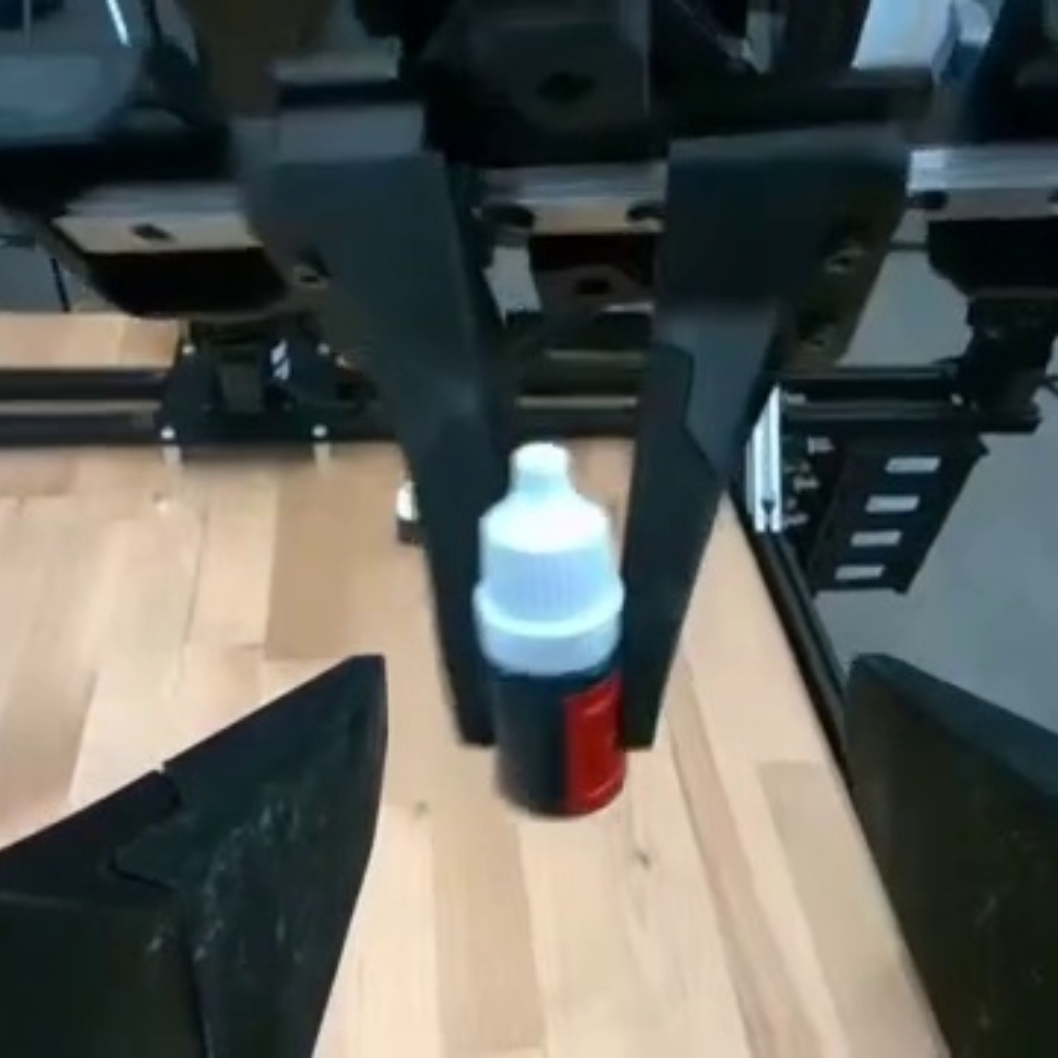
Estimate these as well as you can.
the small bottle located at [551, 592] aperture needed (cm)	1.7
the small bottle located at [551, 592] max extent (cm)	4.8
